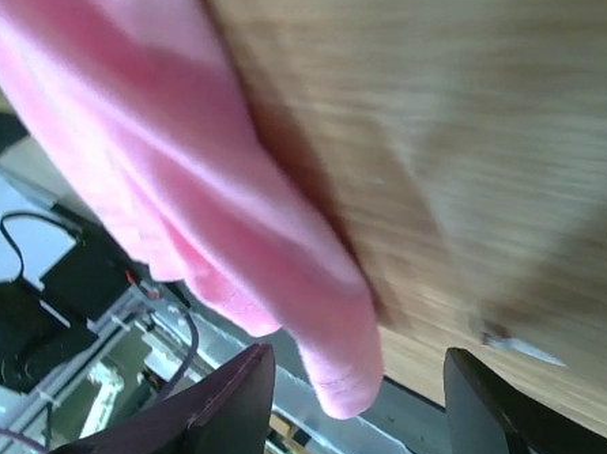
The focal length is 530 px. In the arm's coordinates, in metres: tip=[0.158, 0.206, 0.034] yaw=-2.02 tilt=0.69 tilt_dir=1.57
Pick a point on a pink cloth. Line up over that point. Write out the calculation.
Pink cloth: at (102, 49)
Where the gripper would land: (408, 285)
Gap right in the picture ≈ -0.066 m
Gap up in the picture ≈ 0.066 m
Picture right, in the arm's axes = (cos(yaw), sin(yaw)) = (cos(-2.02), sin(-2.02)) = (-0.434, -0.901)
Picture up, in the arm's axes = (-sin(yaw), cos(yaw)) = (0.901, -0.434)
Move = gap right × picture right + gap up × picture up = -0.066 × (-0.434, -0.901) + 0.066 × (0.901, -0.434) = (0.088, 0.031) m
Goal = tip + move = (0.158, 0.206) + (0.088, 0.031) = (0.246, 0.237) m
Length of the move = √(0.088² + 0.031²) = 0.093 m
Lined up to begin with (within 0.02 m)? 0.093 ≥ 0.02, so no
